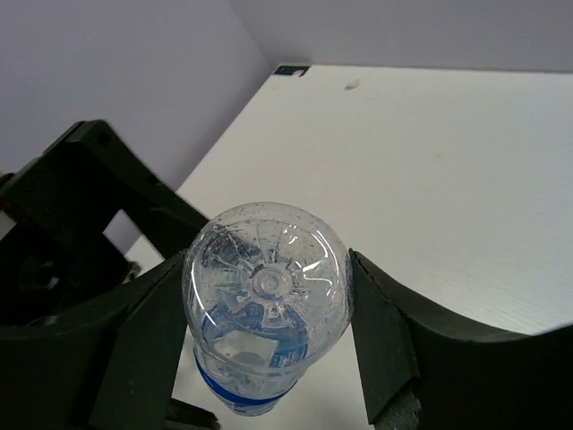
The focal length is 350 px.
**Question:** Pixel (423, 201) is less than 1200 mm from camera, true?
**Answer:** yes

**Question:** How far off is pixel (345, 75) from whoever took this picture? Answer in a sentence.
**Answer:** The distance from the camera to pixel (345, 75) comes out to 710 mm.

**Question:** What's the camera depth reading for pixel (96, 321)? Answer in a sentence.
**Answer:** Measured from the camera, pixel (96, 321) is 75 mm away.

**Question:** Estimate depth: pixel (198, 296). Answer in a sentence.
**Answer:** The camera is separated from pixel (198, 296) by 126 mm.

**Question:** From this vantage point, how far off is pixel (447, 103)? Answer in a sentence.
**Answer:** In camera coordinates, pixel (447, 103) has a depth of 536 mm.

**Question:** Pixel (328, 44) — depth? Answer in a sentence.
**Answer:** The estimated depth of pixel (328, 44) from the camera is 710 mm.

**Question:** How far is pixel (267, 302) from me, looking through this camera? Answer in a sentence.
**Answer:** The camera is separated from pixel (267, 302) by 126 mm.

